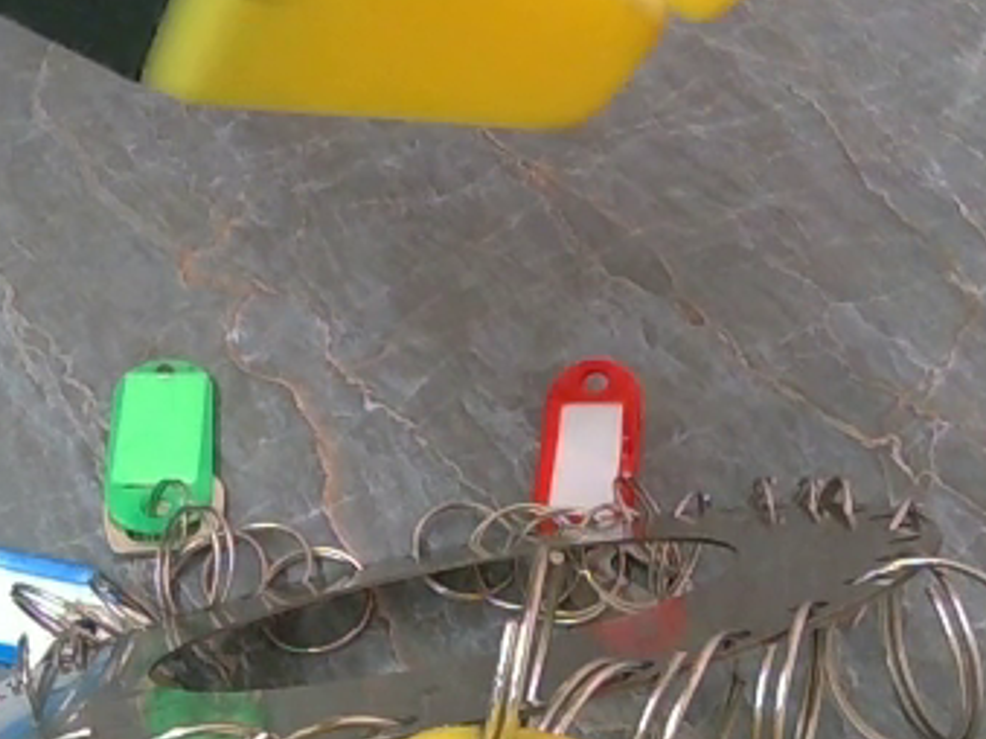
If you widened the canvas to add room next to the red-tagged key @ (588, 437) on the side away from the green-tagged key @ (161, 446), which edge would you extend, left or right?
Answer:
right
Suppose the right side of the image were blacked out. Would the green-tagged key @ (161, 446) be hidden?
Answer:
no
